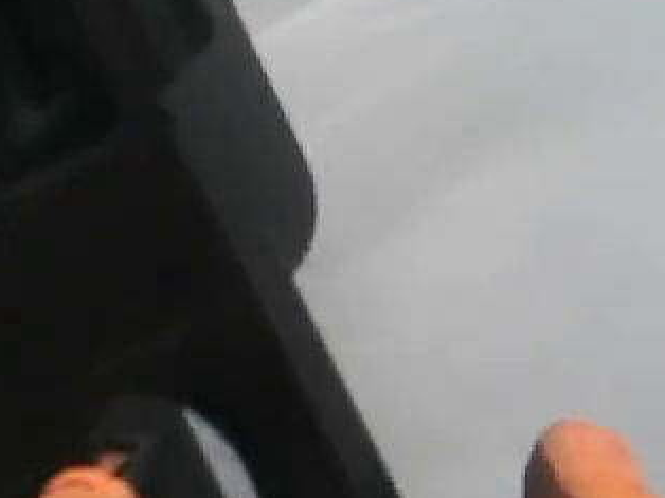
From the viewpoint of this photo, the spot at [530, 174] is 44.2 cm away.
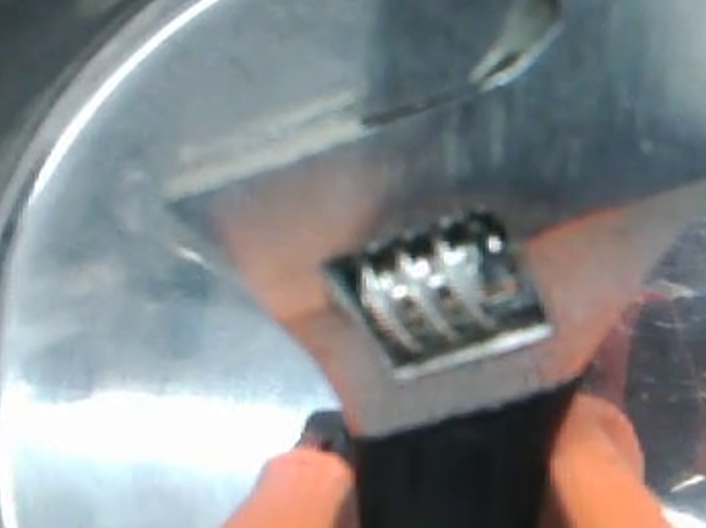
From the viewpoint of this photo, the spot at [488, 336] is 9.6 cm away.
